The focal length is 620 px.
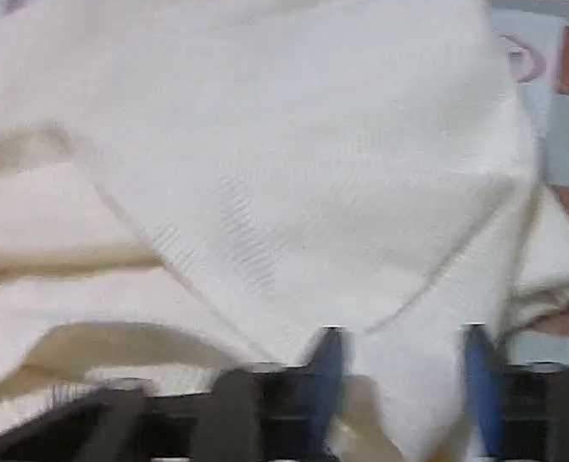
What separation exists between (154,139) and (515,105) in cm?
15.8

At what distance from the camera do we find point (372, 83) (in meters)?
0.267

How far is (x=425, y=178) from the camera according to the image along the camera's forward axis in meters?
0.214

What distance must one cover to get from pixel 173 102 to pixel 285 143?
0.080 meters

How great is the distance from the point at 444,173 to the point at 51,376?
0.497 feet

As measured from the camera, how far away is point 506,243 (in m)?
0.195

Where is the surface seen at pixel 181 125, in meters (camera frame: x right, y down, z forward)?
(-0.048, -0.047, 0.286)

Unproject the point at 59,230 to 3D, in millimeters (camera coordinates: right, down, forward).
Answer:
(-96, 0, 257)

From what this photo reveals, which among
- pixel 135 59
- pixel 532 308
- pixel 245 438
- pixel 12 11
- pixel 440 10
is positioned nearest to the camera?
pixel 245 438

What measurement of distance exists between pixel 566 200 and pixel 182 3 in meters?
0.266

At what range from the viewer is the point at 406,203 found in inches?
8.22

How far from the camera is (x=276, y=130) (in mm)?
264

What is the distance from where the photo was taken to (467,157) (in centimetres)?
22.5

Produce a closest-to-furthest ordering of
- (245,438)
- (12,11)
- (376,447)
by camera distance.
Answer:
(245,438) < (376,447) < (12,11)

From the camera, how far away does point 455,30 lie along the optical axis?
27.6cm

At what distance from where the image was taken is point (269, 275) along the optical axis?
216 millimetres

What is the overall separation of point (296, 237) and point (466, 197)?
0.060 metres

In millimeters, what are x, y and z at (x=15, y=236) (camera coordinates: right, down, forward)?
(-118, 3, 259)

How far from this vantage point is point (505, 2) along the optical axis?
0.335 metres

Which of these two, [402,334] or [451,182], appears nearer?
[402,334]

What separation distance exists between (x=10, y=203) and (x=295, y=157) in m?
0.139

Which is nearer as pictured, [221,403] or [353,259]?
[221,403]

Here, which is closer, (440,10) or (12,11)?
(440,10)
